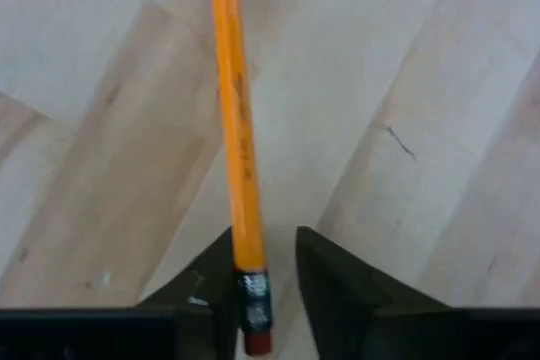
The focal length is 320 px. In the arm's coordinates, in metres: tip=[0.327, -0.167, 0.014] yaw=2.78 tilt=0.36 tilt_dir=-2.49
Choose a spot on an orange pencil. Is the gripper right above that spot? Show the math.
Orange pencil: pixel (250, 261)
Spot straight below the gripper: (265, 235)
Gap right in the picture ~ -0.015 m
Gap up in the picture ~ 0.002 m
Picture right, in the arm's axes = (cos(yaw), sin(yaw)) = (cos(2.78), sin(2.78)) = (-0.935, 0.354)
Picture up, in the arm's axes = (-sin(yaw), cos(yaw)) = (-0.354, -0.935)
Move = gap right * picture right + gap up * picture up = -0.015 * (-0.935, 0.354) + 0.002 * (-0.354, -0.935) = (0.013, -0.007) m
Goal = tip + move = (0.327, -0.167) + (0.013, -0.007) = (0.340, -0.174) m
Length of the move = sqrt(0.013**2 + (-0.007)**2) = 0.015 m
Lined up (within 0.02 m)? 0.015 < 0.02, so yes
